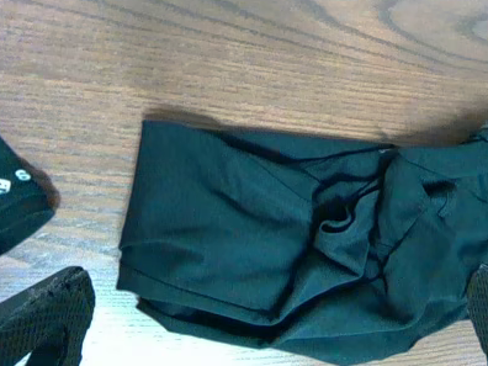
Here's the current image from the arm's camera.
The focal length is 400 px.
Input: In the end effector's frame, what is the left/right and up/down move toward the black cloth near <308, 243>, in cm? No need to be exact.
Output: It's 2 centimetres right and 17 centimetres down.
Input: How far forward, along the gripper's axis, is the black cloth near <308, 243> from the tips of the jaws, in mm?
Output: About 214 millimetres.
